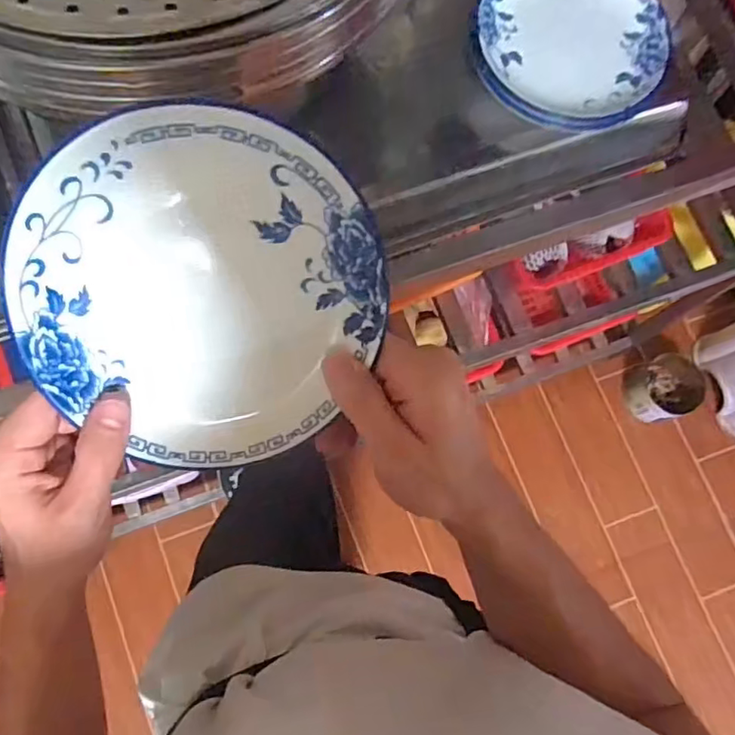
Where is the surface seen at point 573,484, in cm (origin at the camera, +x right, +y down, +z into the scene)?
(50.1, 30.0, 149.3)

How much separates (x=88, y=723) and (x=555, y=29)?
63.2cm

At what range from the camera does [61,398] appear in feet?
0.857

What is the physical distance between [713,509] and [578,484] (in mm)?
330

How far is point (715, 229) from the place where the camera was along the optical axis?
1125mm

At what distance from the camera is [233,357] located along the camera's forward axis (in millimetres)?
287

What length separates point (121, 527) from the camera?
1229 mm

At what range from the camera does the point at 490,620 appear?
0.392m

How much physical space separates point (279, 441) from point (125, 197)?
132 millimetres

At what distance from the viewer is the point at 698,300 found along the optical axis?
1.501 meters

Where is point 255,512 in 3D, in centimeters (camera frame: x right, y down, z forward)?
(-14.6, 18.9, 73.4)

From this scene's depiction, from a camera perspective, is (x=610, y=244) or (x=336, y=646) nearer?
(x=336, y=646)

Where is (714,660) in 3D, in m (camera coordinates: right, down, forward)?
(0.802, 0.691, 1.384)

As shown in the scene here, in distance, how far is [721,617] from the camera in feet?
4.627

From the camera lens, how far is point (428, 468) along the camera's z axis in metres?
0.280

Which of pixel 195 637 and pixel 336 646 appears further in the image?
pixel 195 637

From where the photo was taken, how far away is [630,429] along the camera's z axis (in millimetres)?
1534

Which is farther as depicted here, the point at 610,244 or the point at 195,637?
the point at 610,244

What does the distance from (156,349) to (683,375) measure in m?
1.533

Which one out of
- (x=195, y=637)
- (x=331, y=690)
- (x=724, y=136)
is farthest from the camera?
(x=724, y=136)

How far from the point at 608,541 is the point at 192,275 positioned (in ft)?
4.718

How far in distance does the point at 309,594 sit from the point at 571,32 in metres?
0.534

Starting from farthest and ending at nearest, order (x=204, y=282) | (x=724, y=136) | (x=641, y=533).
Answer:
(x=641, y=533), (x=724, y=136), (x=204, y=282)
